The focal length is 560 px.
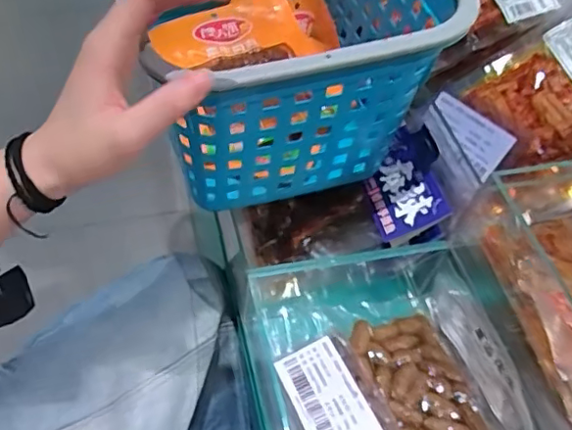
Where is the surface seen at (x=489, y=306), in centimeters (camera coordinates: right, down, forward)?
(17.5, 8.1, 56.8)

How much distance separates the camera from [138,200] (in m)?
1.258

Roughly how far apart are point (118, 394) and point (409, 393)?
0.788 ft

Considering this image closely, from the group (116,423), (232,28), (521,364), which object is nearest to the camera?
(116,423)

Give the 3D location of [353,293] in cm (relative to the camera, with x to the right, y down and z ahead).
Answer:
(5.8, 7.5, 58.0)

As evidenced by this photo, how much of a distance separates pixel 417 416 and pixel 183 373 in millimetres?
199

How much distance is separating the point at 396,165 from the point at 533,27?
0.541 ft

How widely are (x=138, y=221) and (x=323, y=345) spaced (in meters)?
0.885

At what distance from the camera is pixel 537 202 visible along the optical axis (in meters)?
0.500

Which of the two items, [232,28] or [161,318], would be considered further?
[232,28]

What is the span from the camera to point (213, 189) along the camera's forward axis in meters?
0.475

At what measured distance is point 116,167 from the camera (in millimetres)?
283

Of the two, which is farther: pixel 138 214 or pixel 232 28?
pixel 138 214

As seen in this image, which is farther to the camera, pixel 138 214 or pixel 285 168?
pixel 138 214

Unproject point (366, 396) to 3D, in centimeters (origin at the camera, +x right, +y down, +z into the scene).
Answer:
(5.7, 14.1, 47.7)

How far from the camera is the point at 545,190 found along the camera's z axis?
1.636 ft

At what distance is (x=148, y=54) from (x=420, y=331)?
1.094 feet

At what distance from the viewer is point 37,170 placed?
0.282 m

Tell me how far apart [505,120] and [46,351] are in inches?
17.60

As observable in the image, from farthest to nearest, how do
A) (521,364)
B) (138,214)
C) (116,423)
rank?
(138,214) → (521,364) → (116,423)

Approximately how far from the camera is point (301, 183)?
0.500m

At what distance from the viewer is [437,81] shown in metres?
0.574

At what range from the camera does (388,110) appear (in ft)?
1.499
